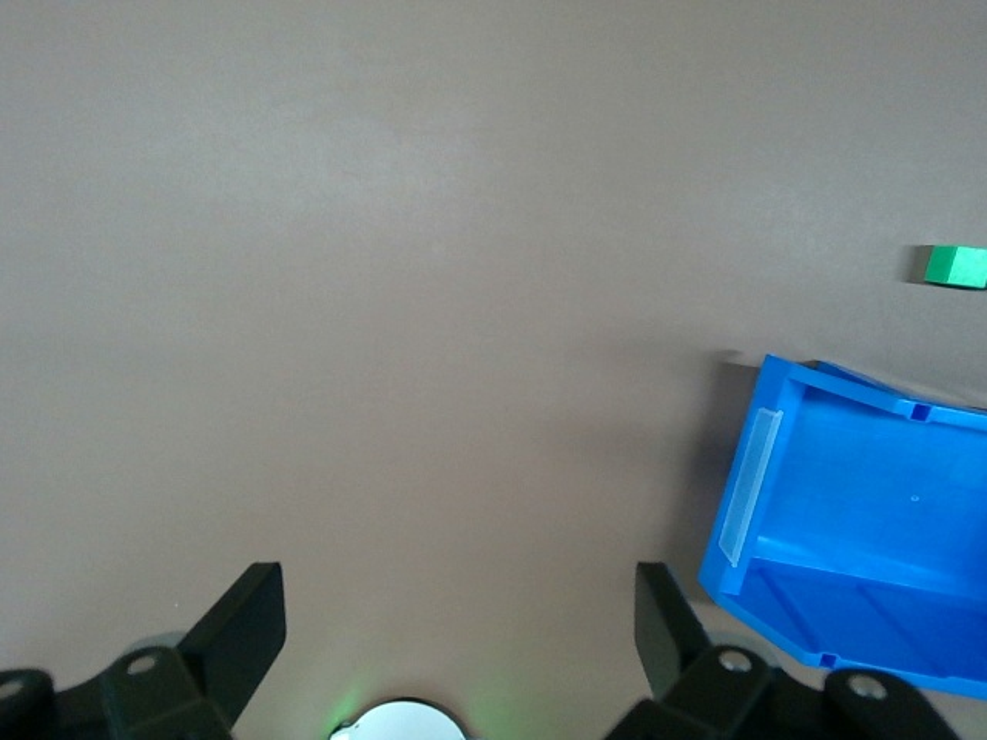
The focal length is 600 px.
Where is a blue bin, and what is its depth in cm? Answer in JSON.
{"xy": [848, 548], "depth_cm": 63.2}
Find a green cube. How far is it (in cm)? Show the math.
Pixel: (958, 265)
Endpoints: (956, 245), (956, 285)
Size in pixels = 285 − 245 = 40 px
True size ≈ 3.6 cm
Depth = focal length × true size ÷ size in pixels = 600 × 3.6 ÷ 40 = 54.0 cm
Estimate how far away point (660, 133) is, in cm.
55.7
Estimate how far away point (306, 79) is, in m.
0.562
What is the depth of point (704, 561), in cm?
62.2
